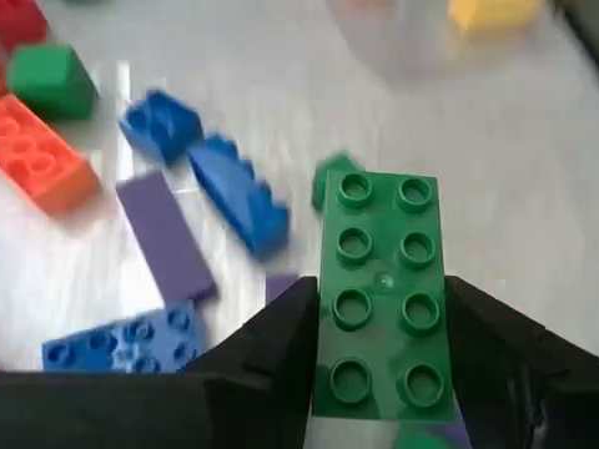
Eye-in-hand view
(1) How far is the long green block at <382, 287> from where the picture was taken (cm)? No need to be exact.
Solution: 10 cm.
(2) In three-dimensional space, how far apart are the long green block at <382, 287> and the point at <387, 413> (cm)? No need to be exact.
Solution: 3 cm.
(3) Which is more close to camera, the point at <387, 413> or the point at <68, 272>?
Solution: The point at <387, 413>.
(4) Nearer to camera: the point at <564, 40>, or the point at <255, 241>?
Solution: The point at <255, 241>.
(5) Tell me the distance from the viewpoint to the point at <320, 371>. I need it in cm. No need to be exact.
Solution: 9 cm.
